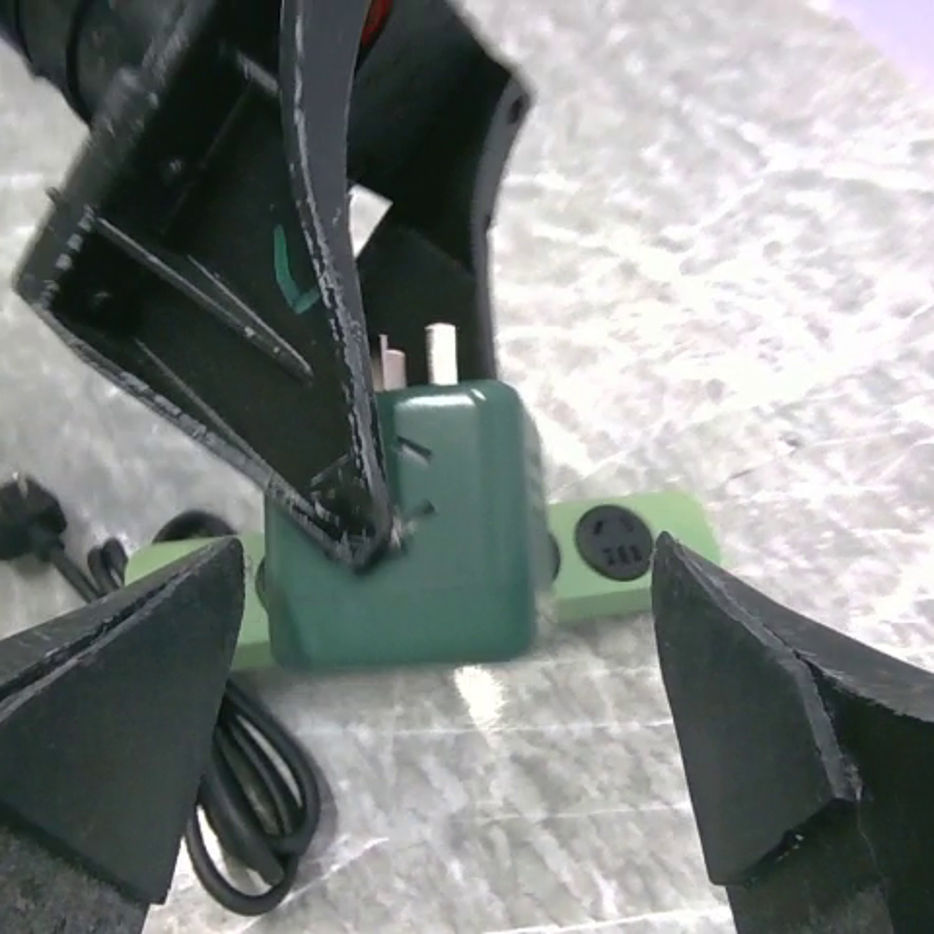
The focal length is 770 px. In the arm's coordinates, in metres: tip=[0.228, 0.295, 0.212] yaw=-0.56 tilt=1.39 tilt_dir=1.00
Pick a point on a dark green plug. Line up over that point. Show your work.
Dark green plug: at (458, 594)
Going straight down, the gripper lands at: (442, 564)
Error right in the picture ≈ 0.004 m
Error up in the picture ≈ -0.004 m
Picture right, in the arm's axes = (cos(yaw), sin(yaw)) = (cos(-0.56), sin(-0.56)) = (0.847, -0.531)
Picture up, in the arm's axes = (-sin(yaw), cos(yaw)) = (0.531, 0.847)
Move = error right × picture right + error up × picture up = 0.004 × (0.847, -0.531) + (-0.004) × (0.531, 0.847) = (0.001, -0.006) m
Goal = tip + move = (0.228, 0.295) + (0.001, -0.006) = (0.229, 0.289) m
Length of the move = √(0.001² + (-0.006)²) = 0.006 m
Lined up already (within 0.02 m)? 0.006 < 0.02, so yes
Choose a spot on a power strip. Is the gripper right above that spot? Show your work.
Power strip: at (604, 539)
Going straight down, the gripper lands at: (442, 564)
Error right in the picture ≈ 0.069 m
Error up in the picture ≈ 0.079 m
Picture right, in the arm's axes = (cos(yaw), sin(yaw)) = (cos(-0.56), sin(-0.56)) = (0.847, -0.531)
Picture up, in the arm's axes = (-sin(yaw), cos(yaw)) = (0.531, 0.847)
Move = error right × picture right + error up × picture up = 0.069 × (0.847, -0.531) + 0.079 × (0.531, 0.847) = (0.100, 0.030) m
Goal = tip + move = (0.228, 0.295) + (0.100, 0.030) = (0.328, 0.325) m
Length of the move = √(0.100² + 0.030²) = 0.104 m
Lined up (within 0.02 m)? 0.104 ≥ 0.02, so no
